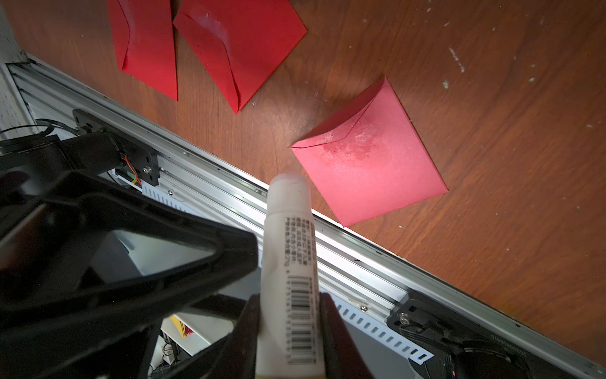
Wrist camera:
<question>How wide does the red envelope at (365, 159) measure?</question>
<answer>Edge to edge, the red envelope at (365, 159) spans 104 mm.</answer>
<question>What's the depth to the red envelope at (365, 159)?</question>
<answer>The camera depth at the red envelope at (365, 159) is 200 mm.</answer>
